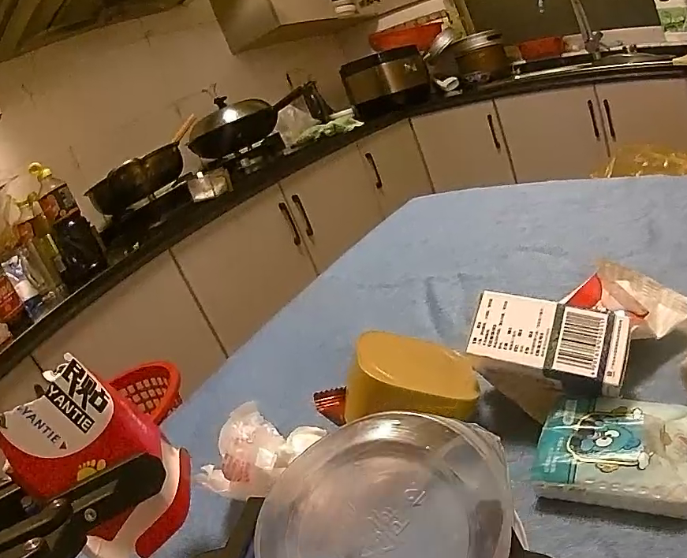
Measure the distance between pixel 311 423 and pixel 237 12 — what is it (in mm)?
1881

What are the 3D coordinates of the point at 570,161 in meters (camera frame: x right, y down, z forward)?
(0.767, -0.437, 1.518)

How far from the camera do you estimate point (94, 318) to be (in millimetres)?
886

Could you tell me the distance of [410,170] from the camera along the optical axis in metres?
1.797

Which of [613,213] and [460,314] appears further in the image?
[613,213]

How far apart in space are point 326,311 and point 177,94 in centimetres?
151.7

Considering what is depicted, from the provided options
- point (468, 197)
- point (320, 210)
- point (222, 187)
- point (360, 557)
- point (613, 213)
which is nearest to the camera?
point (360, 557)

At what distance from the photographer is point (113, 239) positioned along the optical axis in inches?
46.73

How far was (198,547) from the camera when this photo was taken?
0.227 metres

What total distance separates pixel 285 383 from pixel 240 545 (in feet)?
0.872

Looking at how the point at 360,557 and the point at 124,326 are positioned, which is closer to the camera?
the point at 360,557

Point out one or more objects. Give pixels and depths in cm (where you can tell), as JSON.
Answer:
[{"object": "barcode", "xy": [581, 340], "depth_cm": 19.9}, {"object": "tissue pack", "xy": [624, 463], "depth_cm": 16.0}, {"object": "yellow box", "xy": [411, 377], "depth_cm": 22.1}, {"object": "crumpled white bag", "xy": [261, 448]}, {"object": "clear plastic cup", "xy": [387, 542]}]

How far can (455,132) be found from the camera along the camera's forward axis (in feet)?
5.652

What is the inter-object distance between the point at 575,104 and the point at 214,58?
1.337 metres

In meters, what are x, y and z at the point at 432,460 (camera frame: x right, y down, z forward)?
(0.018, 0.037, 0.093)

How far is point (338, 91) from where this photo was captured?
229.6cm

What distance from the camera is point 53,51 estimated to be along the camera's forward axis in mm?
1253

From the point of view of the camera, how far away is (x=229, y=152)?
1.504 meters
